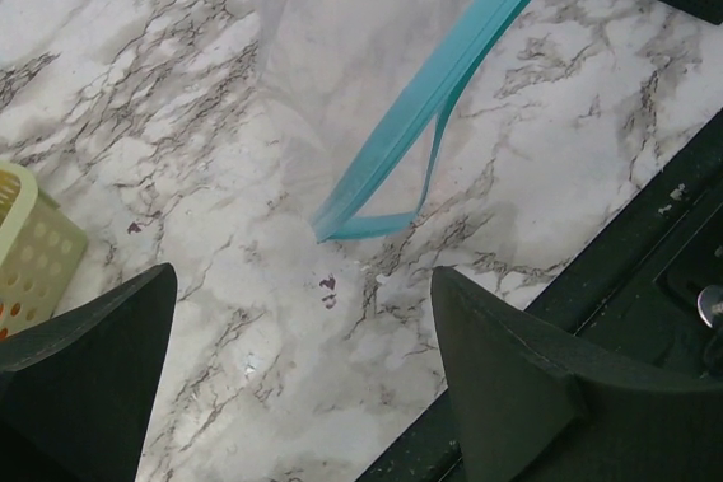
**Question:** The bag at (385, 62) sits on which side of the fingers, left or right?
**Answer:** right

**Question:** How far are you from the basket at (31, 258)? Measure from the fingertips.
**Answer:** 19.9 cm

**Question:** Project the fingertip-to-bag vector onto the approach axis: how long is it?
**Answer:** 24.8 cm

